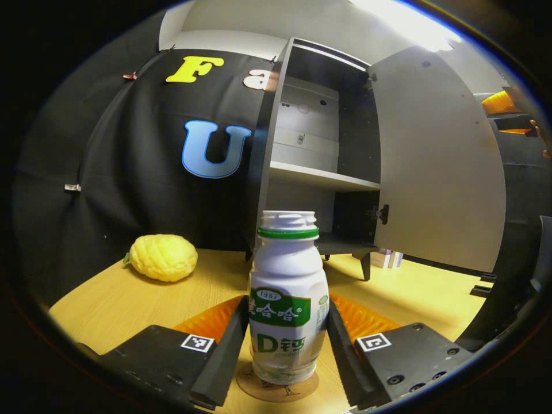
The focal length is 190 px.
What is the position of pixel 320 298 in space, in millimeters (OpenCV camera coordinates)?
(28, 67, 102)

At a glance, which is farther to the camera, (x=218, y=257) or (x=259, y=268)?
(x=218, y=257)

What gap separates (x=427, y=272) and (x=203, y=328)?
836mm

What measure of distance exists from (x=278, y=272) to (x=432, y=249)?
0.392 metres

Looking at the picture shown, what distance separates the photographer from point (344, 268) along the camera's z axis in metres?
0.628

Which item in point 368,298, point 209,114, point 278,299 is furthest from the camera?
point 209,114

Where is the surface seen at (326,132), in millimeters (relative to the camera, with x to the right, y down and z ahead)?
(226, -388, 755)

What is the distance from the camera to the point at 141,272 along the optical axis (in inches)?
14.39

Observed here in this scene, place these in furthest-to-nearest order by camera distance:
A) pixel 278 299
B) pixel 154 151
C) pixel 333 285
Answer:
pixel 154 151
pixel 333 285
pixel 278 299

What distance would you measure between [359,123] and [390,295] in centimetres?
70.4

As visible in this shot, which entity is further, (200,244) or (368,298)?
(200,244)

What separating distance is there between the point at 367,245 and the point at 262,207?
1.082 feet

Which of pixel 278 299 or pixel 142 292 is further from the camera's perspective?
pixel 142 292

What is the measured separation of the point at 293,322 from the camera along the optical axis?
91mm

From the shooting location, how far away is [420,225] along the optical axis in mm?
330

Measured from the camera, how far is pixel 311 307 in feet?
0.315

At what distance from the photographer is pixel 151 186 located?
0.668 m

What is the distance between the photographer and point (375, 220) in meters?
0.487

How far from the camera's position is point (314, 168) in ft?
2.415

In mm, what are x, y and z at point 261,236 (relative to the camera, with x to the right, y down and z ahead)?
(-9, 21, 112)

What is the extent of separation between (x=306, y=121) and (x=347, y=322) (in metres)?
0.824

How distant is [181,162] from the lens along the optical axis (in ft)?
2.339

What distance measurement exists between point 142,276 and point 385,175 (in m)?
0.781
